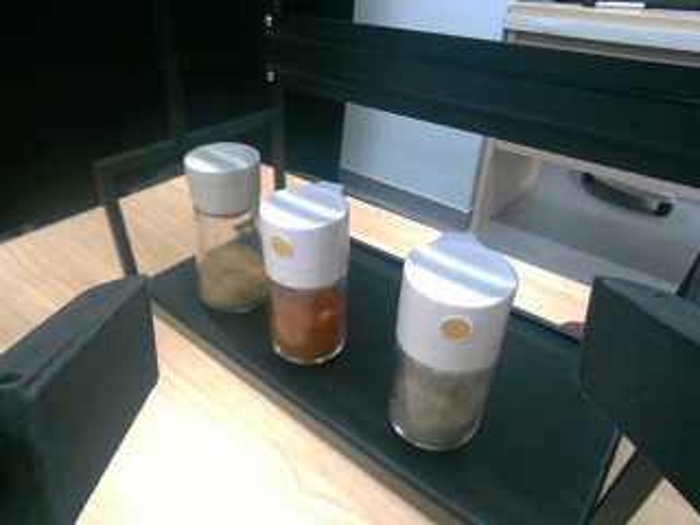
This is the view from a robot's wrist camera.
What distance separates the point at (208, 491) from the camera? Roughly is fine.
Roughly 29 centimeters

What depth would a depth sensor at the camera report for the point at (208, 263)? Roughly is fine.
Roughly 39 centimeters

The point at (25, 397) further away than the point at (327, 289)? Write 1 for yes and 0 for no.
0

Depth comparison between the point at (537, 445) and the point at (49, 436): which is farther?
The point at (537, 445)

